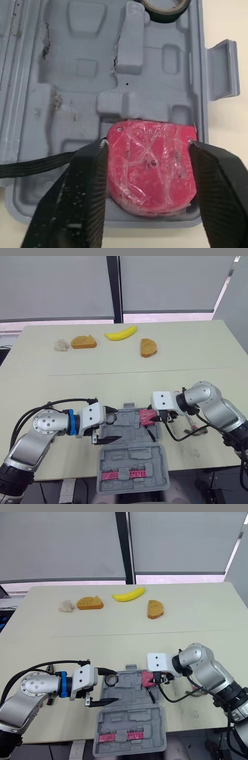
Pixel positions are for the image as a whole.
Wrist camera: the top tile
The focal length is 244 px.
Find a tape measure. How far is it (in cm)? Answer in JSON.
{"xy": [149, 173], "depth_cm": 14.4}
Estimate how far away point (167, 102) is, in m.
0.17
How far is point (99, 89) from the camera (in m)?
0.17
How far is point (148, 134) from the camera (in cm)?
15.2
